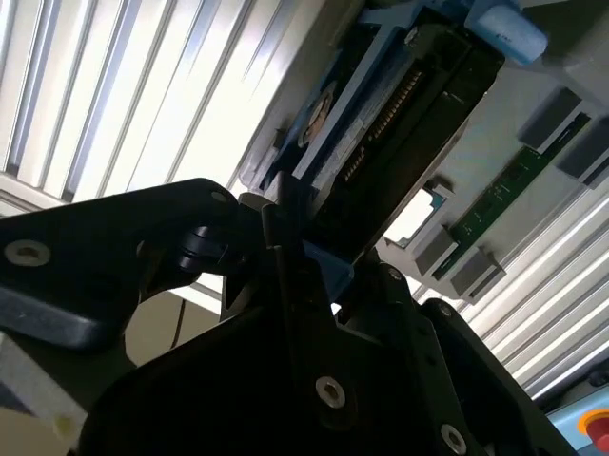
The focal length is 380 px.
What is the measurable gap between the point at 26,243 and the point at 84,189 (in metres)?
0.236

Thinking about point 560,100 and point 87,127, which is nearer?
point 560,100

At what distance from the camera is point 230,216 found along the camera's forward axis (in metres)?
0.106

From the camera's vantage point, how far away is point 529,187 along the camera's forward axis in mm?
234

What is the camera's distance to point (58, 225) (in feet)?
0.248

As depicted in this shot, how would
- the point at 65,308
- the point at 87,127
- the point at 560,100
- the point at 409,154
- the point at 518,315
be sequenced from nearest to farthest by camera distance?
the point at 65,308 → the point at 409,154 → the point at 560,100 → the point at 87,127 → the point at 518,315

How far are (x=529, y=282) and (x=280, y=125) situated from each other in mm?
238

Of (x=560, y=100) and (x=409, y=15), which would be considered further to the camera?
(x=560, y=100)

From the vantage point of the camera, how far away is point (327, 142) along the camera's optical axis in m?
0.144

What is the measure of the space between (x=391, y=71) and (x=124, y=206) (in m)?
0.086

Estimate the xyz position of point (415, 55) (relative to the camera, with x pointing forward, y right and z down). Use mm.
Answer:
(107, 32, -49)

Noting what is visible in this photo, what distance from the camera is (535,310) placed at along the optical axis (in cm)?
32.0

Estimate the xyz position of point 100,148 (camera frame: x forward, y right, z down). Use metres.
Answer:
(0.260, -0.142, -0.055)

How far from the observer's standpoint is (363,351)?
0.085 meters

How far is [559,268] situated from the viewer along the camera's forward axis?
30.0 cm

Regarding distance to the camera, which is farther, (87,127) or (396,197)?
(87,127)

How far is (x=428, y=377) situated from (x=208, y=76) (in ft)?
0.723

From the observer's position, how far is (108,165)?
0.266 meters

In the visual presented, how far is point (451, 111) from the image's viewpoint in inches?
4.23

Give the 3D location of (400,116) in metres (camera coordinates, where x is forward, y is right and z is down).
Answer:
(0.110, 0.028, -0.033)

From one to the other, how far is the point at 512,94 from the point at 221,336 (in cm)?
23.8

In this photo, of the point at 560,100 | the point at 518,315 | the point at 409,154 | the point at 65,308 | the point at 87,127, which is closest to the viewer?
the point at 65,308

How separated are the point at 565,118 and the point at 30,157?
35.0 centimetres
